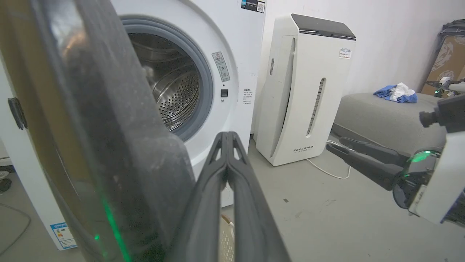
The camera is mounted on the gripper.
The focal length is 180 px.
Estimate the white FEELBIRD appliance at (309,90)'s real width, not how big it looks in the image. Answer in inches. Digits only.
16.3
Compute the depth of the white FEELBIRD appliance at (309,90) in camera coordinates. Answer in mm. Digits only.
827
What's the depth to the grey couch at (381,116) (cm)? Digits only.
103.0
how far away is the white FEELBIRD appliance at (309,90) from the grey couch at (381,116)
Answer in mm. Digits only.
578
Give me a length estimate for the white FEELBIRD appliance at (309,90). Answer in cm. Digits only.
74.0
